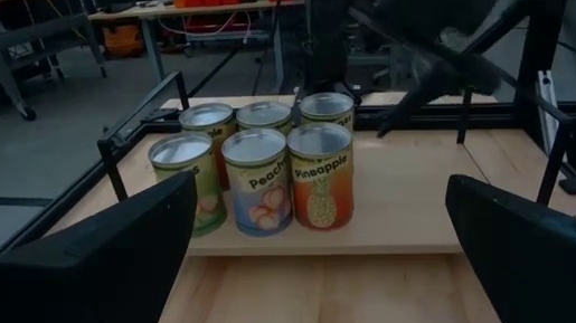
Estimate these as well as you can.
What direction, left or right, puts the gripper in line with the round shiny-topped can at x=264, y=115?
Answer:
Easy: left.
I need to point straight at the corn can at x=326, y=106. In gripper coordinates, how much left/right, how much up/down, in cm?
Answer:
The alignment correction needed for the corn can at x=326, y=106 in gripper coordinates is 2.3 centimetres right and 6.8 centimetres down.
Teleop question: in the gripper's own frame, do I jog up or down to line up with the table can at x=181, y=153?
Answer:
For pointing at the table can at x=181, y=153, the required vertical shift in the tool frame is down.
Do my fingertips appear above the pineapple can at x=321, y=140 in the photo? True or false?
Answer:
False.
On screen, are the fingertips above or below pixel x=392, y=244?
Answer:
The fingertips appear above pixel x=392, y=244 in the frame.
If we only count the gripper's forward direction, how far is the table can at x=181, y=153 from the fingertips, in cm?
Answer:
23.8 centimetres ahead.
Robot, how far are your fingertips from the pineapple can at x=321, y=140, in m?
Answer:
The fingertips are 0.259 metres from the pineapple can at x=321, y=140.
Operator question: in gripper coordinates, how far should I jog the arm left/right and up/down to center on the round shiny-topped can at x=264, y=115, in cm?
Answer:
The sideways and vertical offset from the gripper's axis to the round shiny-topped can at x=264, y=115 is 5.0 centimetres left and 7.3 centimetres down.
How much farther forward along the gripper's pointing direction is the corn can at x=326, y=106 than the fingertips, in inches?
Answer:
Approximately 12.9 inches.
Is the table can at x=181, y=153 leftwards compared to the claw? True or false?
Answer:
true
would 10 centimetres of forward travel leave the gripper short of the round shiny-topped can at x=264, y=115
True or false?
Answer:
true
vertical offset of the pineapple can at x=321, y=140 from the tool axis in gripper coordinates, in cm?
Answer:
In the tool frame, the vertical correction needed to align with the pineapple can at x=321, y=140 is 7.9 centimetres down.
